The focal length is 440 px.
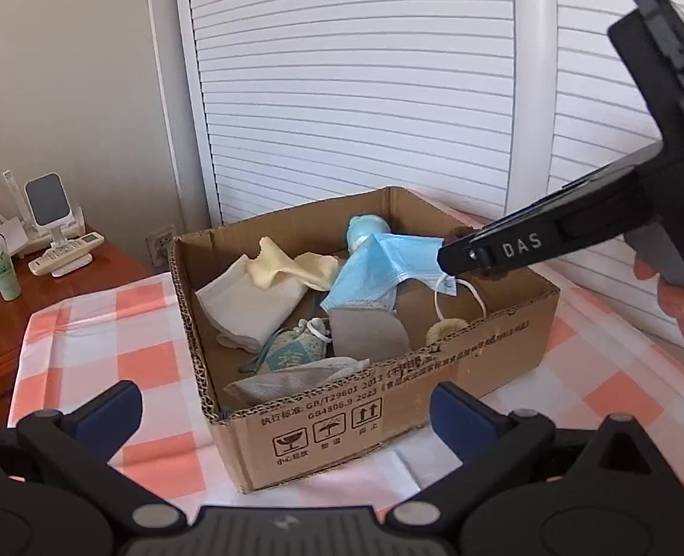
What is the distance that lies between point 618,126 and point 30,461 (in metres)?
0.53

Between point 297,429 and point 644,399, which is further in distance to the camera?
point 644,399

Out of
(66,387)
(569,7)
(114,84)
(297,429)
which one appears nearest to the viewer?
(297,429)

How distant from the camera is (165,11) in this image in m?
0.82

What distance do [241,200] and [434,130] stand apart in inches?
21.25

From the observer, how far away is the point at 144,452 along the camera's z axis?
0.28 metres

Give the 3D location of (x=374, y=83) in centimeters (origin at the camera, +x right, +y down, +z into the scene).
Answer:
(5.5, -29.4, 62.9)

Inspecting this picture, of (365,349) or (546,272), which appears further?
(546,272)

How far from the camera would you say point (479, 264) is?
0.644 ft

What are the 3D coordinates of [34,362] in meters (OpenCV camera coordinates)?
(-0.300, 0.085, 0.354)

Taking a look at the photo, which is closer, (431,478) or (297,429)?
(297,429)

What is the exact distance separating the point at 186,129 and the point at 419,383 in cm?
92.8

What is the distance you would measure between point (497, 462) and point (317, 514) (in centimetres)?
3.7

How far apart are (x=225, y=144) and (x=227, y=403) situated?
2.550 feet

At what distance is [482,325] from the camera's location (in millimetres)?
269

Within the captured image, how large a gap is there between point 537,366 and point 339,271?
0.19 m

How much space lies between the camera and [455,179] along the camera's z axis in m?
0.61

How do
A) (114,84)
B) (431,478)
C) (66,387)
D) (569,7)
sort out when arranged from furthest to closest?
(114,84)
(569,7)
(66,387)
(431,478)

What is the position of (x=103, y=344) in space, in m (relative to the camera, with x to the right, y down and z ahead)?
(-0.230, 0.065, 0.382)

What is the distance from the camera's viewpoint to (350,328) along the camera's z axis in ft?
1.12

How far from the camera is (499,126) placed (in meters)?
0.53

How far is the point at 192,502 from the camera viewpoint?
24.9cm

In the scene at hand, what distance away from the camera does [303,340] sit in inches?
12.69
